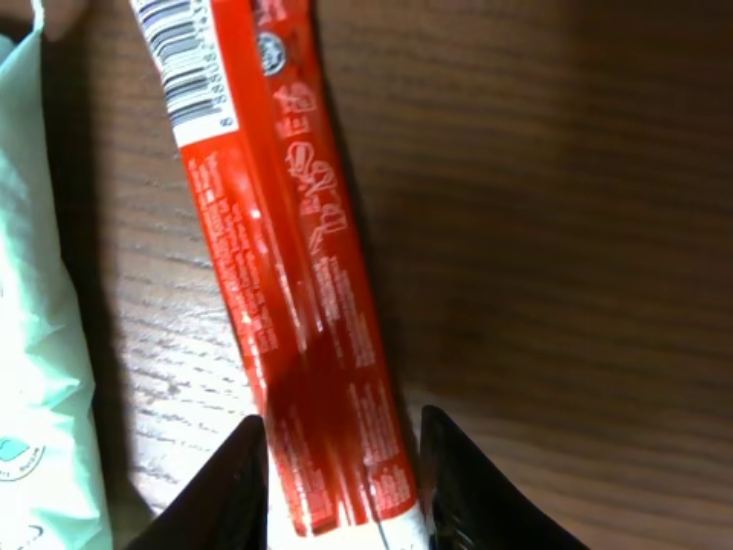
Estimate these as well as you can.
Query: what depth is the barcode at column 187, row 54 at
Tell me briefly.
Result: Looks like 9.0 cm.
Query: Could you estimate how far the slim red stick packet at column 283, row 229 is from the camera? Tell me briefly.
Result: The slim red stick packet at column 283, row 229 sits about 9.5 cm away.
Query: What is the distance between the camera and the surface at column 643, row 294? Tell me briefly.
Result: 10.5 cm or so.
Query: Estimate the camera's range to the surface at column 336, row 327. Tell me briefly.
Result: Roughly 9.9 cm.
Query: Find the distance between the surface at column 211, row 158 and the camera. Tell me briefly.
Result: Roughly 9.2 cm from the viewpoint.
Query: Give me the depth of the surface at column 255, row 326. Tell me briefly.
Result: 9.7 cm or so.
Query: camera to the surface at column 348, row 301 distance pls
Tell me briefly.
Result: Close to 9.8 cm.
